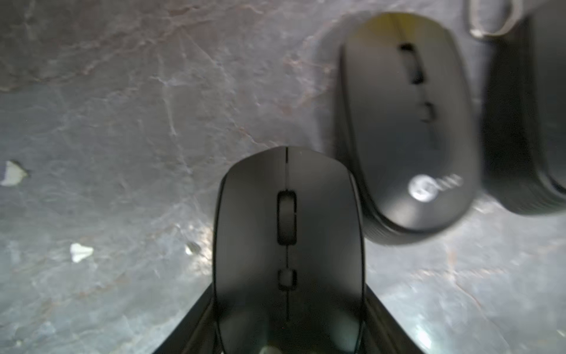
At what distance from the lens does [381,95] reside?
3.10 inches

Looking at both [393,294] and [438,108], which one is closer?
[438,108]

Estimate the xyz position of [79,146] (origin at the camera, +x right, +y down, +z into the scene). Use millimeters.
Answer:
(-91, -12, 86)

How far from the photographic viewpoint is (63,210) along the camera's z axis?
0.089m

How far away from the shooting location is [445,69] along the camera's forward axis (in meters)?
0.080

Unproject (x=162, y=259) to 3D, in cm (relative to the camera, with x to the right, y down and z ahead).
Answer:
(-6.2, 3.9, 9.7)

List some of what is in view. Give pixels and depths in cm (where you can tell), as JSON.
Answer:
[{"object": "slim black mouse", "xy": [287, 233]}, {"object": "pale logo", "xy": [423, 188], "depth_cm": 7.9}]

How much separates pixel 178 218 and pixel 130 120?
4.6cm

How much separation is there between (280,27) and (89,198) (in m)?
0.113

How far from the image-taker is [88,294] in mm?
96

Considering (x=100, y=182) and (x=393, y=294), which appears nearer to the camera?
(x=100, y=182)

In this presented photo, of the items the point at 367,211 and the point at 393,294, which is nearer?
the point at 367,211

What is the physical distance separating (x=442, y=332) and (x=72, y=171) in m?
0.220

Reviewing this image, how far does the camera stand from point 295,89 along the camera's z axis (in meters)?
0.093

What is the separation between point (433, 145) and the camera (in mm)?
79

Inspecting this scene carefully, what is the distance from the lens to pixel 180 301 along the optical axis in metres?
0.102

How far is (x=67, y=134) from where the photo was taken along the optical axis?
85 millimetres

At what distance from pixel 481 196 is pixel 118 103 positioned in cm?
19.3
